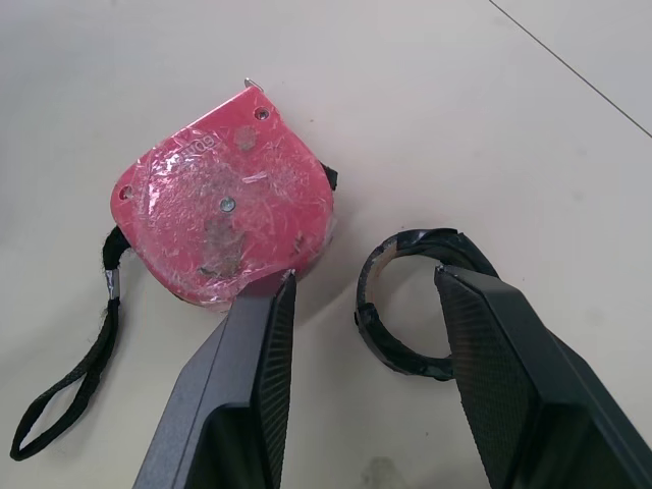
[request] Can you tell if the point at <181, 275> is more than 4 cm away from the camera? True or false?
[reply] true
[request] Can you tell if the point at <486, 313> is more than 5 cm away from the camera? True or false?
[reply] true
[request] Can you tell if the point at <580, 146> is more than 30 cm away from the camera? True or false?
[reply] false
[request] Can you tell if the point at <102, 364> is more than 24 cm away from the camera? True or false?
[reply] false
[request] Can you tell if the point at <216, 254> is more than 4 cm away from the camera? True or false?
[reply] true
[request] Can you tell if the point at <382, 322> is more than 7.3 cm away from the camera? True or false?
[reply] true
